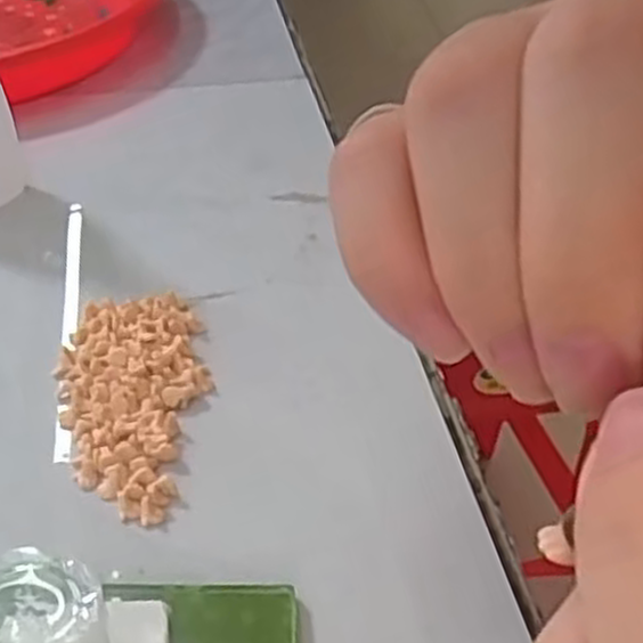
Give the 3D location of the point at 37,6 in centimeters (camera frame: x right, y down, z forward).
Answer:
(-16.5, -18.1, 50.1)

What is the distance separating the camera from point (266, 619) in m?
0.199

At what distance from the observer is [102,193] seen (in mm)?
349

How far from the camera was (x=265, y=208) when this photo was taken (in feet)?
1.149

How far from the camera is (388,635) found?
0.669ft

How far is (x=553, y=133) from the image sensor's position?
11.6cm

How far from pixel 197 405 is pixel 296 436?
0.031 meters

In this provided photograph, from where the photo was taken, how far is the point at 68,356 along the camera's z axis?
26.4 cm

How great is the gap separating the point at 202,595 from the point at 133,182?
0.205 m

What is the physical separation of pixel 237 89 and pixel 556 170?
0.338 m

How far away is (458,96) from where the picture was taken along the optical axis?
0.122 metres

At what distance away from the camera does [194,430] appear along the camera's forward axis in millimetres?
251

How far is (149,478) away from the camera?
0.228 meters

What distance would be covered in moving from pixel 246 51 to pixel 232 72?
26 mm

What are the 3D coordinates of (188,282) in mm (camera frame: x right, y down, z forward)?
(-48, -14, 308)

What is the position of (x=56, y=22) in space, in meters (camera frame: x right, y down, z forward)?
(-0.148, -0.165, 0.483)
